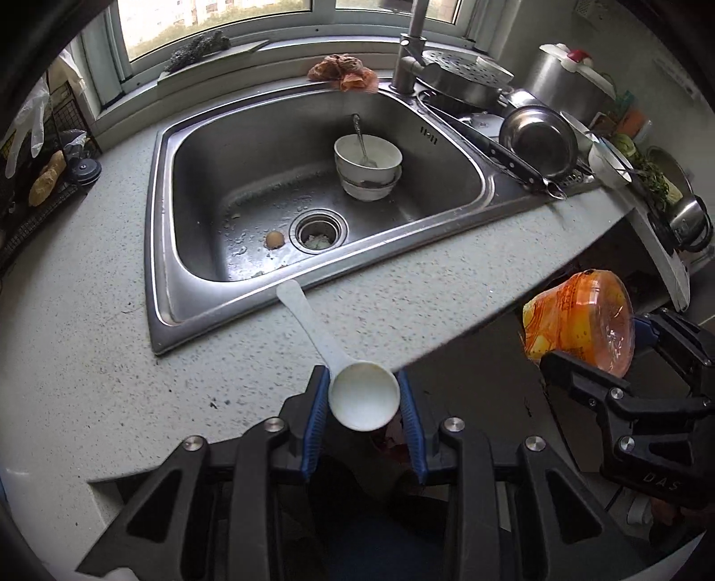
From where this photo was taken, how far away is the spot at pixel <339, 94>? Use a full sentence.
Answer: Seen from the camera, the spot at pixel <339, 94> lies at a depth of 0.402 meters.
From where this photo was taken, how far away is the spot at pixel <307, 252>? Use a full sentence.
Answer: Seen from the camera, the spot at pixel <307, 252> lies at a depth of 0.460 meters.
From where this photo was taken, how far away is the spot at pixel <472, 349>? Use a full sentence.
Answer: Seen from the camera, the spot at pixel <472, 349> lies at a depth of 1.005 meters.
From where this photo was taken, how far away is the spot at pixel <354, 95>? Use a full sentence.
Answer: Seen from the camera, the spot at pixel <354, 95> lies at a depth of 0.407 meters.
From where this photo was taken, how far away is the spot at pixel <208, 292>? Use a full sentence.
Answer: Seen from the camera, the spot at pixel <208, 292> lies at a depth of 0.205 meters.
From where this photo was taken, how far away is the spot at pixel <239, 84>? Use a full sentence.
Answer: Seen from the camera, the spot at pixel <239, 84> lies at a depth of 0.361 meters.
